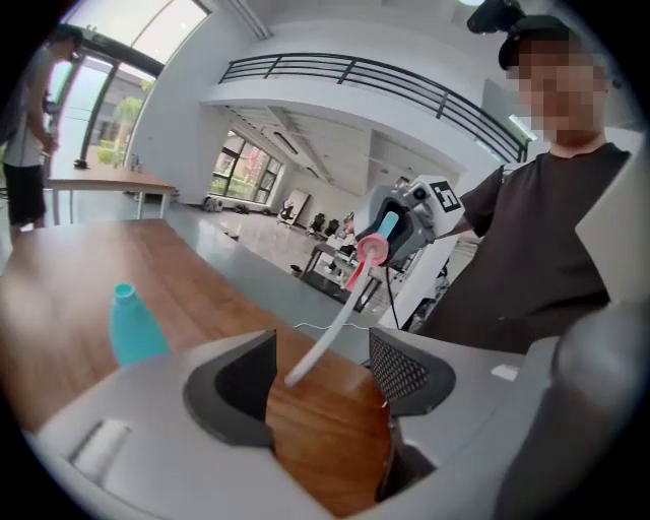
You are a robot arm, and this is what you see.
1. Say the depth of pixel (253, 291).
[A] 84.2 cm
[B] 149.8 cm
[B]
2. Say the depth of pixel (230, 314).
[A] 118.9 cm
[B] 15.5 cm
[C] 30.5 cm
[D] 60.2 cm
[C]
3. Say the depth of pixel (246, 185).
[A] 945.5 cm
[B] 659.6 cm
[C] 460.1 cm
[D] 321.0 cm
[C]
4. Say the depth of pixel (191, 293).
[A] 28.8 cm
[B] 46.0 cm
[A]
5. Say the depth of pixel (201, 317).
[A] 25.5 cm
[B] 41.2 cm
[A]
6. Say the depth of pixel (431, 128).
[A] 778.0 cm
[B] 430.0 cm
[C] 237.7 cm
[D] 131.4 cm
[D]
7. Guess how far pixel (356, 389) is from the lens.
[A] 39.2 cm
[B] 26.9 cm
[B]
